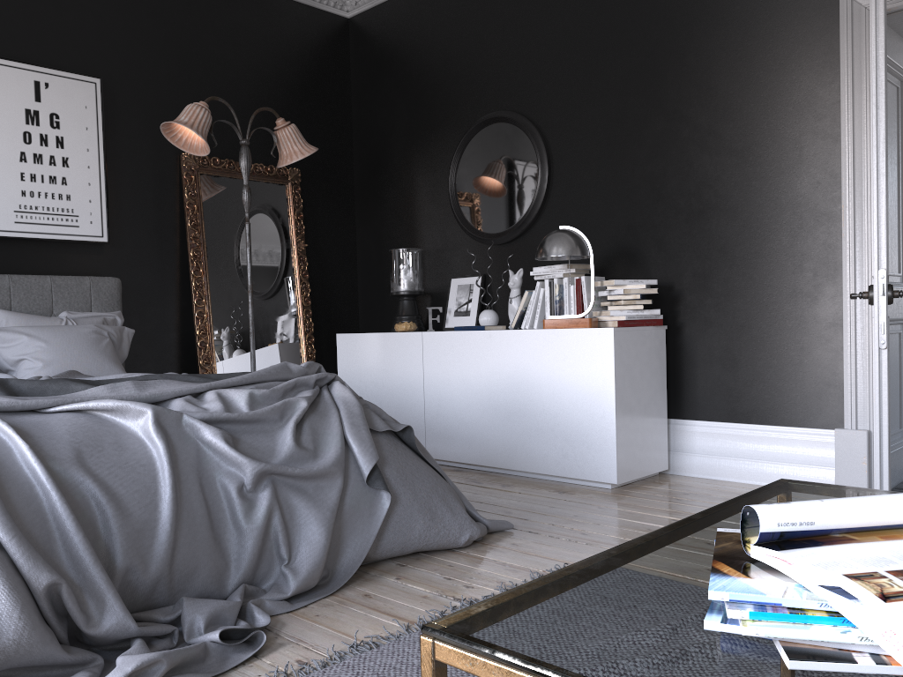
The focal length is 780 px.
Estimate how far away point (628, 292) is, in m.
4.54
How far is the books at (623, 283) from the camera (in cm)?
454.2
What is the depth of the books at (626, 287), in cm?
456.7
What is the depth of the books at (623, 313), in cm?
455.2
